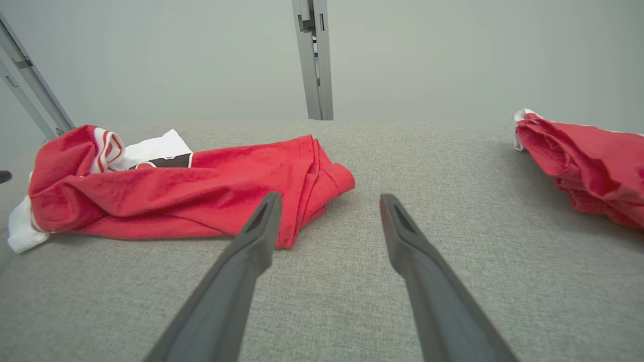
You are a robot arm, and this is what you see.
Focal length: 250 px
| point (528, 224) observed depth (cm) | 19.8 |
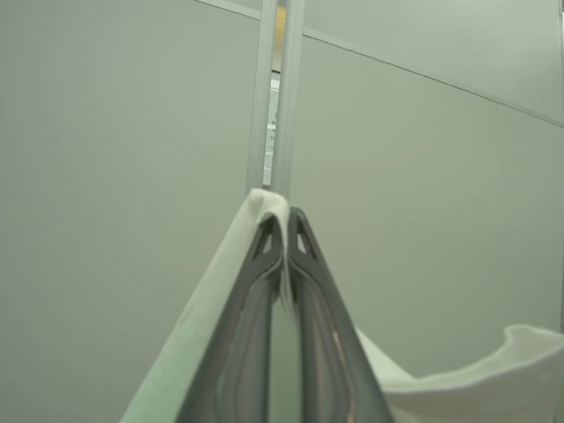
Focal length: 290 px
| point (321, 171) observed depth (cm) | 56.0 |
